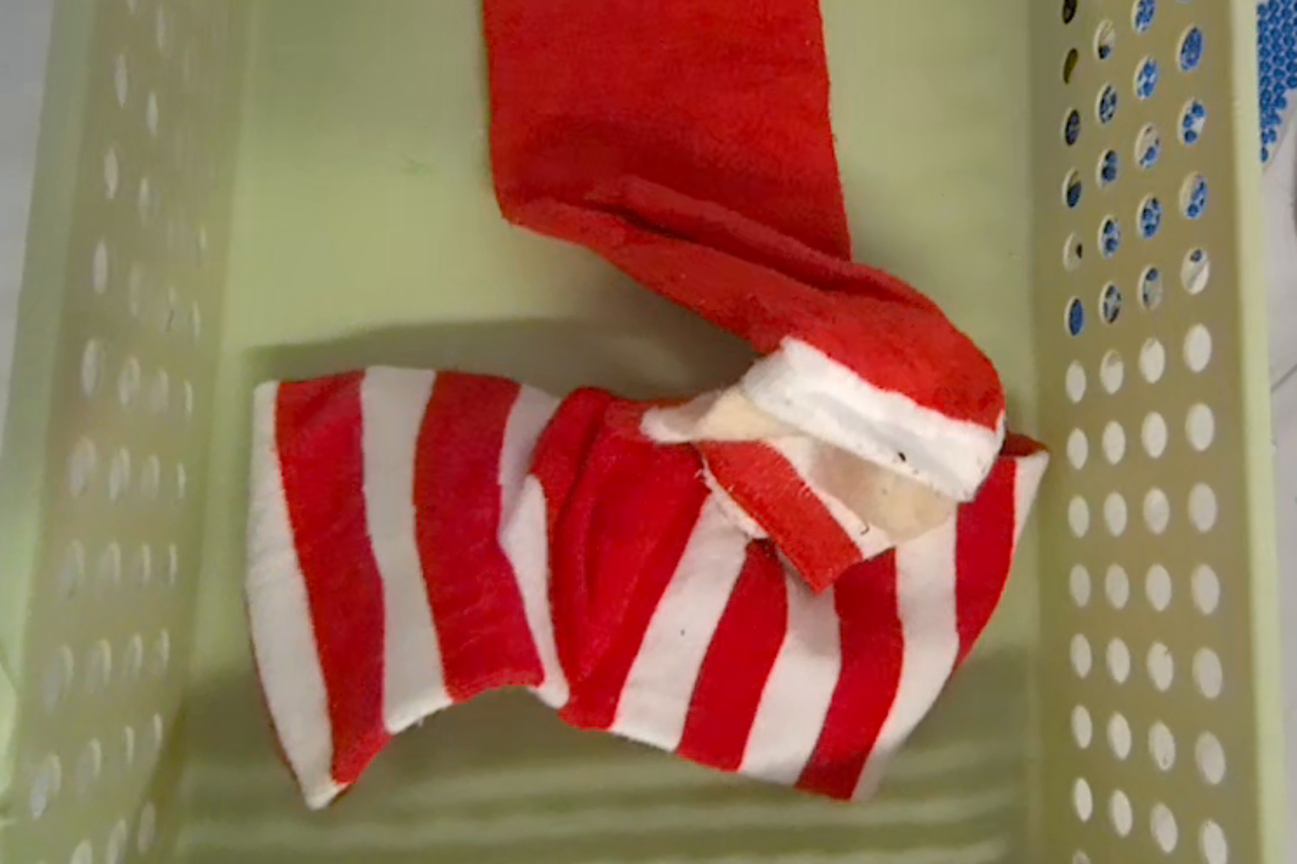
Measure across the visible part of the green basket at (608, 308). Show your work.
Real span ≈ 20.9 cm
Opposite edges: (21, 308), (1259, 308)
Apparent span = 1259 - 21 = 1238 px
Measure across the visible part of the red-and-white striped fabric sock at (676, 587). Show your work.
Real span ≈ 16.0 cm
Opposite edges: (248, 587), (1003, 587)
Apparent span = 1003 - 248 = 755 px
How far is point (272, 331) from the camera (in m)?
0.256
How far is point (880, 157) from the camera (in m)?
0.297
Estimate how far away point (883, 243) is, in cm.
29.4
